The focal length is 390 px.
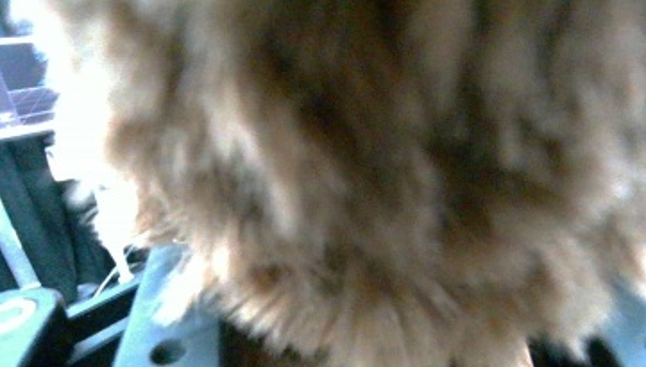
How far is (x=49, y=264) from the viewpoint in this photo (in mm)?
1763

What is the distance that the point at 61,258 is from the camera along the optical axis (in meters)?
1.805

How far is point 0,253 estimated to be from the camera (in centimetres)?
158.3

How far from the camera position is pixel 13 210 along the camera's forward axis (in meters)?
1.613
